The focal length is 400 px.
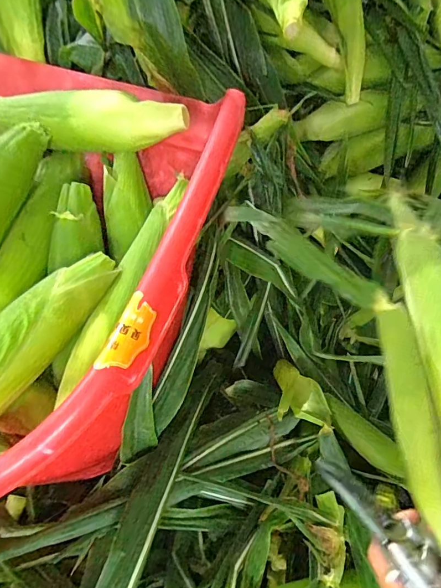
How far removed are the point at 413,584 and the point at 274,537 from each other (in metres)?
0.176

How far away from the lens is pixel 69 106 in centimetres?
43.1

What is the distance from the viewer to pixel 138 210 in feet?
1.410

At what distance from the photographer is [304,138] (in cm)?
58.1

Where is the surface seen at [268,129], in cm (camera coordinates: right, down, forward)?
(6.0, -17.5, 43.7)

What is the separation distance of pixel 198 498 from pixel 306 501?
0.105 meters

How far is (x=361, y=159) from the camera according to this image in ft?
1.933

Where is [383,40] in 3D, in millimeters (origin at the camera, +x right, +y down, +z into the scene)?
(233, -347, 532)

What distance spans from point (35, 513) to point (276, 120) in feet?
1.640

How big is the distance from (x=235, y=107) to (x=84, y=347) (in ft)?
0.845

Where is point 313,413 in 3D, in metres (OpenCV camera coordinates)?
(0.100, 0.124, 0.387)

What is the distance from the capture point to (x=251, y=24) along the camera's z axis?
446 mm

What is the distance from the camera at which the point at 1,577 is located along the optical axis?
0.407 meters

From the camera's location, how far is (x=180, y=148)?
44.8 centimetres

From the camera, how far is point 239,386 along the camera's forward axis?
460mm

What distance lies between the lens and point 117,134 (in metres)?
0.422

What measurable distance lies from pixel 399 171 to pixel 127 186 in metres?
0.439
